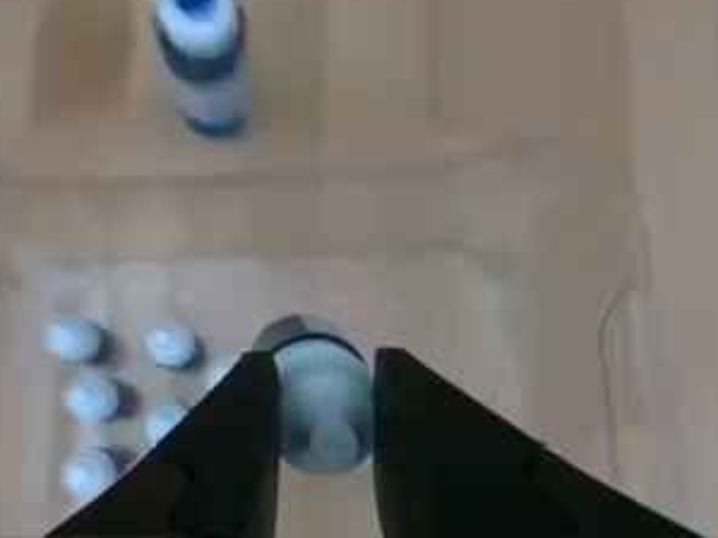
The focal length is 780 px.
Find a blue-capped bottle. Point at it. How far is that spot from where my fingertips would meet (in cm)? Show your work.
Where the fingertips would meet: at (331, 387), depth ≈ 11.0 cm
Blue-capped bottle: at (200, 22), depth ≈ 27.1 cm
Ahead = object depth - fingertip depth = 27.1 - 11.0 = 16.1 cm
Right of the fingertips ≈ -3.1 cm
Down from the fingertips ≈ -9.9 cm
Straight-line distance = sqrt(ahead^2 + right^2 + down^2) = sqrt(16.1^2 + (-3.1)^2 + (-9.9)^2) = 19.2 cm
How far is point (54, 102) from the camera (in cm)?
36.6
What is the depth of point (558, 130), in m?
0.351
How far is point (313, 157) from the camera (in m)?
0.353
